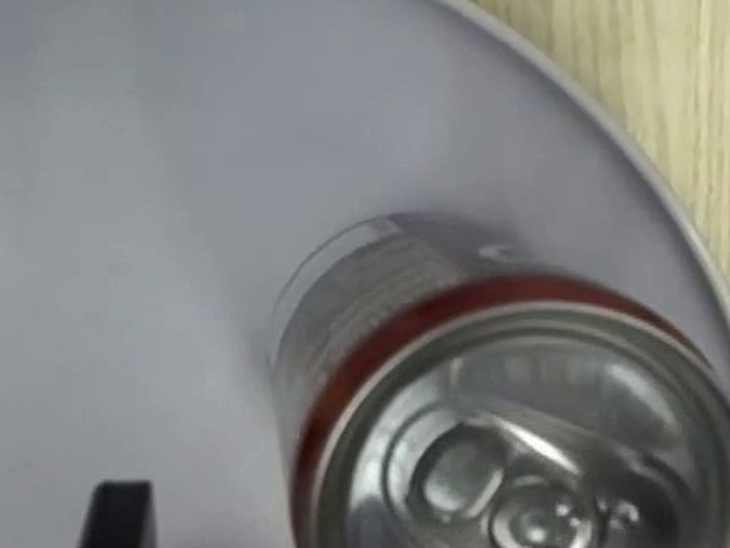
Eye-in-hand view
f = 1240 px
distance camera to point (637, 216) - 240 millimetres.
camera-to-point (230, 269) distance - 243 millimetres.
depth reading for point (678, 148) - 251 millimetres.
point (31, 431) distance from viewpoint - 245 millimetres.
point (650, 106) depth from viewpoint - 249 millimetres.
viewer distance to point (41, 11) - 228 millimetres.
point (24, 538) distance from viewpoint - 248 millimetres.
